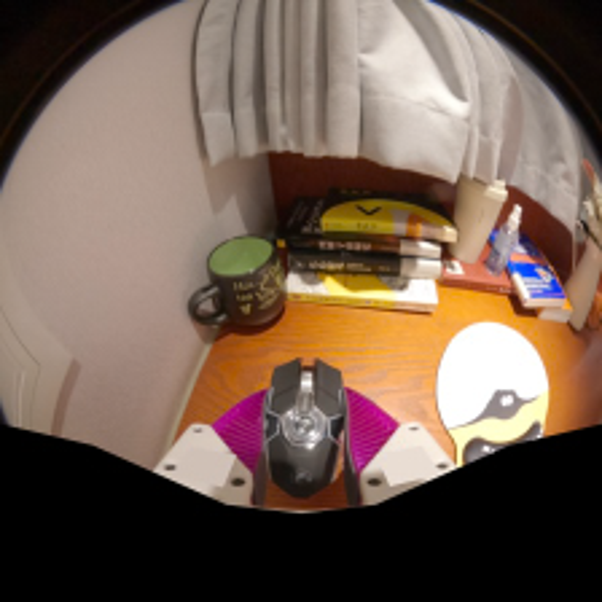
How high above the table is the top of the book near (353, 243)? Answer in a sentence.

It reaches 0.074 m.

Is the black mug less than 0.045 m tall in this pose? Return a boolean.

false

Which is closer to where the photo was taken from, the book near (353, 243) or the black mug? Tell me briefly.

The black mug, I think.

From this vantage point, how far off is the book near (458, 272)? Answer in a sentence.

The depth is 0.321 m.

